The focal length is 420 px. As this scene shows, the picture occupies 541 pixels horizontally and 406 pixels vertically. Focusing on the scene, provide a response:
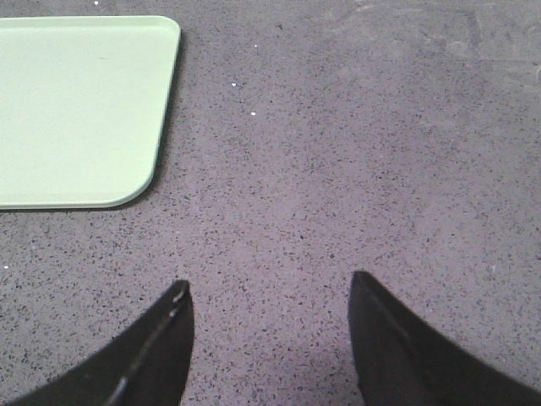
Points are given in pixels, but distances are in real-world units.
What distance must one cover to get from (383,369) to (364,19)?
48.8 centimetres

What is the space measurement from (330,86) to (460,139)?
0.134 m

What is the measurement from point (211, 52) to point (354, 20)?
0.176 meters

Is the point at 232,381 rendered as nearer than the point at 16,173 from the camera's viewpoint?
Yes

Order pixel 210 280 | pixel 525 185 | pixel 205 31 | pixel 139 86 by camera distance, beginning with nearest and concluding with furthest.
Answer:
pixel 210 280, pixel 525 185, pixel 139 86, pixel 205 31

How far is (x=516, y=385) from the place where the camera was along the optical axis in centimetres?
6.4

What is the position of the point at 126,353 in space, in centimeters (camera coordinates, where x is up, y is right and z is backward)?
(-2.9, -2.6, -7.7)

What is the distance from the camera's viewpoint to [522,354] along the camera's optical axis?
0.863 ft

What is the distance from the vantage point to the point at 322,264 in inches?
11.91

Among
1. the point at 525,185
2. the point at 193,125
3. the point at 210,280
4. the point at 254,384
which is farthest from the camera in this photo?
the point at 193,125

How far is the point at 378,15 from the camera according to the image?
1.648 feet

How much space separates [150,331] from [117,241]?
0.249 meters

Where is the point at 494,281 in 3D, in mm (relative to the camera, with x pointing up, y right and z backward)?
(-61, 158, -293)

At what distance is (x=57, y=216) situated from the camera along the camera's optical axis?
33.1cm

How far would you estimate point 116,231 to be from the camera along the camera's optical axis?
0.322 metres

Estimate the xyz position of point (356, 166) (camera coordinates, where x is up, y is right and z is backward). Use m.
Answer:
(0.023, 0.076, -0.359)

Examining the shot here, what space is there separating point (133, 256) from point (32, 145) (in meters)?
0.156

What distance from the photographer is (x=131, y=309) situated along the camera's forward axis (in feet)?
0.931

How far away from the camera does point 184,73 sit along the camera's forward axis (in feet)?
1.441

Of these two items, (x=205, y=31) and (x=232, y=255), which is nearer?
(x=232, y=255)

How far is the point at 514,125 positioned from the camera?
385 millimetres

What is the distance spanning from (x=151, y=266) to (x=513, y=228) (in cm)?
27.2

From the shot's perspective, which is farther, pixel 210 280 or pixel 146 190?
pixel 146 190
